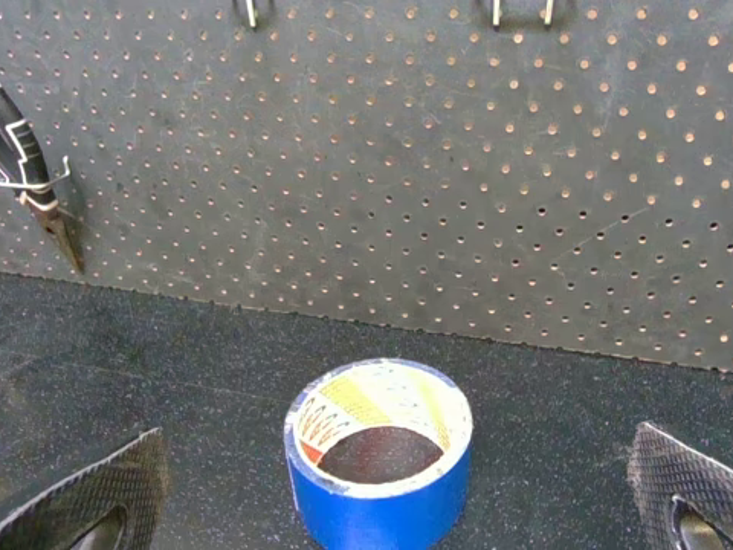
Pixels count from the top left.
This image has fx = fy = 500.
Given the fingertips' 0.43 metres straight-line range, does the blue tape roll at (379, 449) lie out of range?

No.

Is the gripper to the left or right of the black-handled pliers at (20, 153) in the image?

Right.

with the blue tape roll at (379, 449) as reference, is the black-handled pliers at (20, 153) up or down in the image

Up.

